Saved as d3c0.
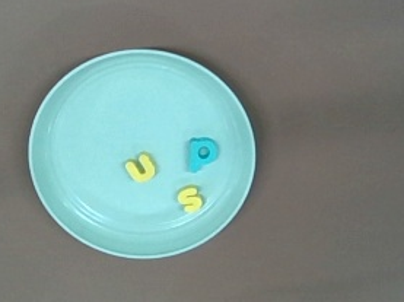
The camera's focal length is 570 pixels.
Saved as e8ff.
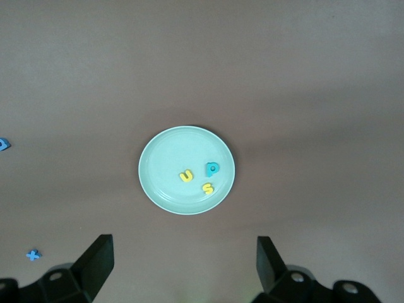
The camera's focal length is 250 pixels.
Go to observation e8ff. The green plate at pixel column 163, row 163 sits 0.515 m from the camera.
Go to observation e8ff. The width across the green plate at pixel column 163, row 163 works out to 0.198 m.
